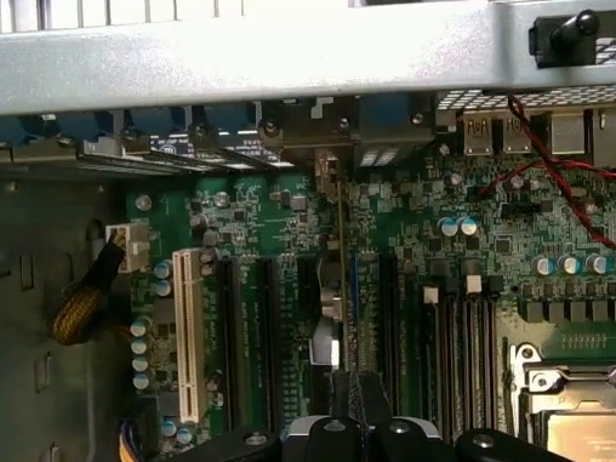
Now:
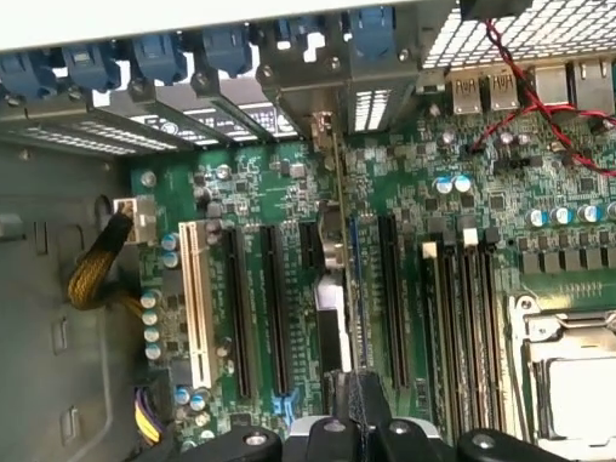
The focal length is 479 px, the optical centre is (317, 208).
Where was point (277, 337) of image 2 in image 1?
[268, 373]
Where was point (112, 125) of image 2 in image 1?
[104, 164]
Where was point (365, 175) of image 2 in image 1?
[368, 210]
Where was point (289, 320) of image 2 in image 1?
[282, 356]
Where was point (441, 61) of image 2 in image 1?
[455, 104]
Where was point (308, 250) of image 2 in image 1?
[305, 286]
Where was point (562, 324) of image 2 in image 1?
[563, 376]
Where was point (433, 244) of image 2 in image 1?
[435, 289]
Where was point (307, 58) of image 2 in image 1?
[314, 115]
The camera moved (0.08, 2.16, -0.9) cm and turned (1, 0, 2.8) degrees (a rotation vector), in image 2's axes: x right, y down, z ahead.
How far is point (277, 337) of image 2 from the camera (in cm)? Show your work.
Match in image 1: (268, 373)
Lens distortion: small
Corrected for the turn = (268, 373) rotated by (-1, 0, -2.8) degrees = (276, 385)
Disparity in y = 385 - 337 = 48 px
Pixels from centre = 385 - 208 = 177 px
Depth = (focal length · move down - pixels from centre · move ahead) / disparity = (479 · 2.16 - 177 · (-0.9)) / 48 = (1034.64 - (-159.3)) / 48 = 1193.94 / 48 = 24.9 cm
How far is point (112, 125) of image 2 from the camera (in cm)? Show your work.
Match in image 1: (104, 164)
Lens distortion: small
Corrected for the turn = (104, 164) rotated by (-1, 0, -2.8) degrees = (103, 183)
Disparity in y = 183 - 125 = 58 px
Pixels from centre = 183 - 208 = -25 px
Depth = (focal length · move down - pixels from centre · move ahead) / disparity = (479 · 2.16 - (-25) · (-0.9)) / 58 = (1034.64 - 22.5) / 58 = 1012.14 / 58 = 17.5 cm
